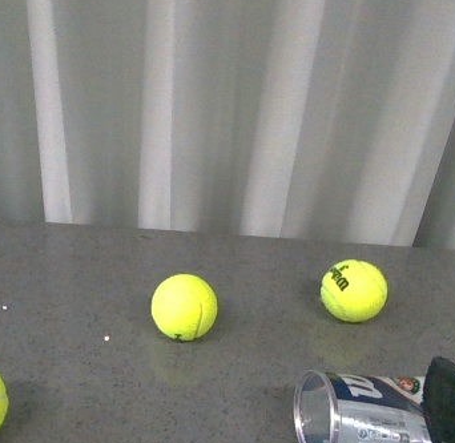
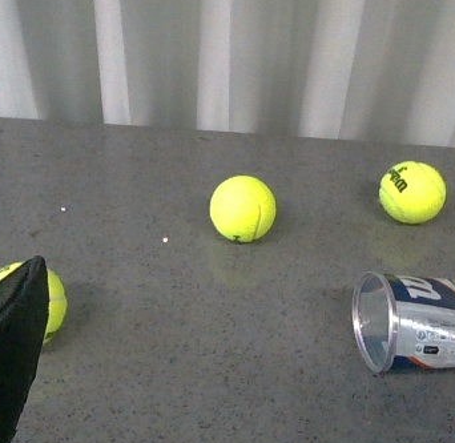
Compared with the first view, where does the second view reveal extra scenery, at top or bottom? bottom
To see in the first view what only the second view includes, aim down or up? down
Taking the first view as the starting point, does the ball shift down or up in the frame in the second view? up
